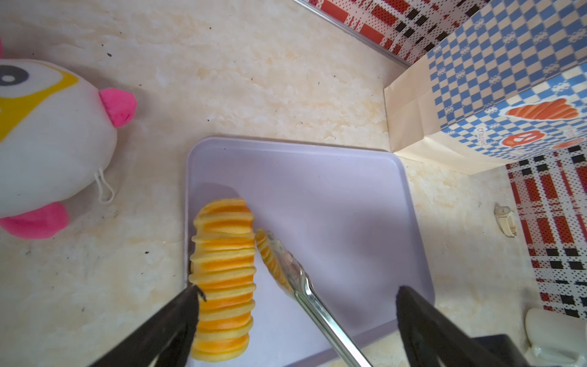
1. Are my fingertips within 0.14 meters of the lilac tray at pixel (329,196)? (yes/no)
no
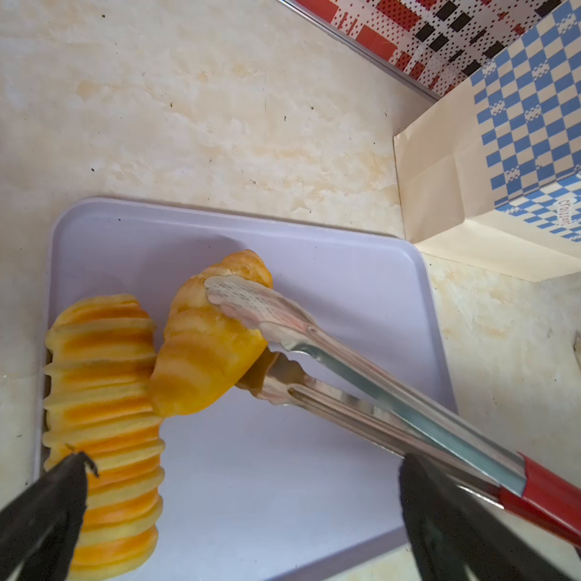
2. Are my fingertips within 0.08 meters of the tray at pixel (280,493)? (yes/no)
no
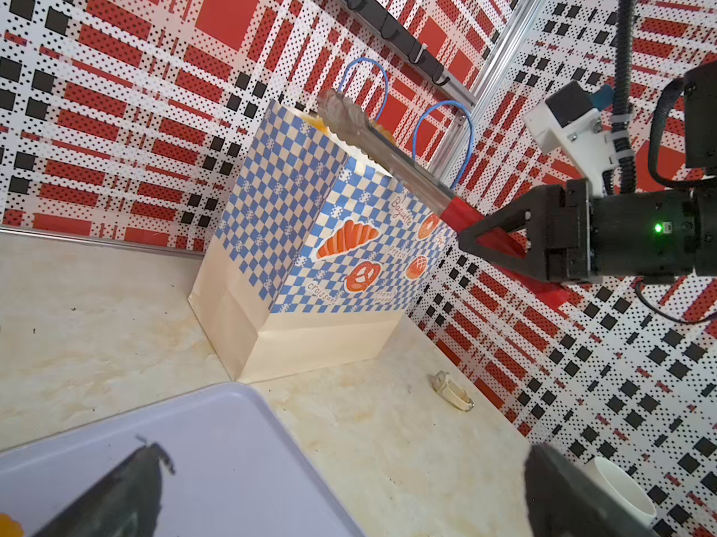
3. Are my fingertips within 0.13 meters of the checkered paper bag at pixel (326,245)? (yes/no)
no
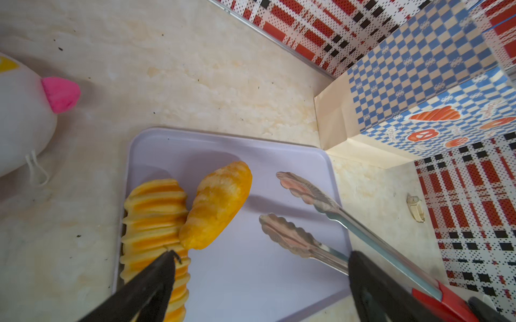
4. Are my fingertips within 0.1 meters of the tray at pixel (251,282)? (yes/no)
no
